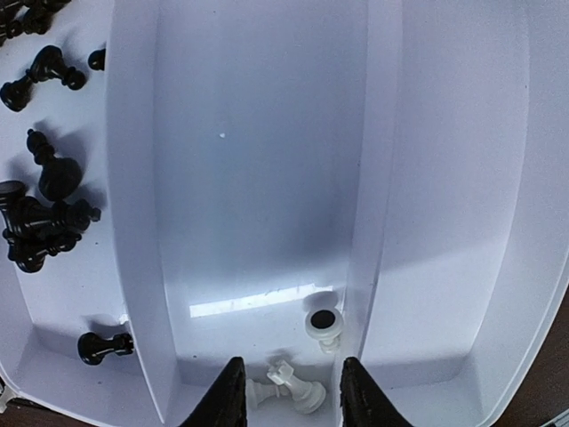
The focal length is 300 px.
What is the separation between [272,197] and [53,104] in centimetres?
10.5

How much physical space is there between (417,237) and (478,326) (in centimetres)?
7.0

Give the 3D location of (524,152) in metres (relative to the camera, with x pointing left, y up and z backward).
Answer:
(-0.106, 0.026, -0.105)

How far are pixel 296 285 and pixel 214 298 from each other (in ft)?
0.12

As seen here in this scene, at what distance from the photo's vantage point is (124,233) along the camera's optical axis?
0.291 feet

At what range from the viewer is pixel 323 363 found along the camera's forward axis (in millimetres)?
132

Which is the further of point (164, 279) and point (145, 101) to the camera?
point (164, 279)

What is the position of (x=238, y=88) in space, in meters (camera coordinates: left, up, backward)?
(0.018, 0.043, -0.100)

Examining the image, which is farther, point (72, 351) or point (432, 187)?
point (72, 351)

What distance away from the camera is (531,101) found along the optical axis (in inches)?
3.83

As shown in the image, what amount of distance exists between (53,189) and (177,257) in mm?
59

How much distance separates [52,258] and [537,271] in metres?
0.22

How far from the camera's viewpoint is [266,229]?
11.4 cm

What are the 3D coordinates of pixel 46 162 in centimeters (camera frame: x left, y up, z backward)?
(9.8, 2.0, -9.4)

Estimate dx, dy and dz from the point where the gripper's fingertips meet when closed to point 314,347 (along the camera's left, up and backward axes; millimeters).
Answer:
(-10, -8, -37)

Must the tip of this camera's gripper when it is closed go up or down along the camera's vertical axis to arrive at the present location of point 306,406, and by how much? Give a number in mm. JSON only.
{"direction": "down", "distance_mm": 38}

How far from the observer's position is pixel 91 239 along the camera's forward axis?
0.11 metres

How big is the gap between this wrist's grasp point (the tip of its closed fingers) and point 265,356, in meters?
0.04

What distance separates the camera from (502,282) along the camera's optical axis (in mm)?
117

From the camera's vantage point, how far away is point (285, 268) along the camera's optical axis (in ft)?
0.39

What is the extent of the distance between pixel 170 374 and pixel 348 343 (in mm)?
85

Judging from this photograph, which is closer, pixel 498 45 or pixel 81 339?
pixel 498 45

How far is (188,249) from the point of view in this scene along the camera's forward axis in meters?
0.12

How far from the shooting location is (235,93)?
0.329 feet

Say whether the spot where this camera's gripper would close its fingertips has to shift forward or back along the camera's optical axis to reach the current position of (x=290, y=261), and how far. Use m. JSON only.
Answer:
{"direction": "forward", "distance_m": 0.026}
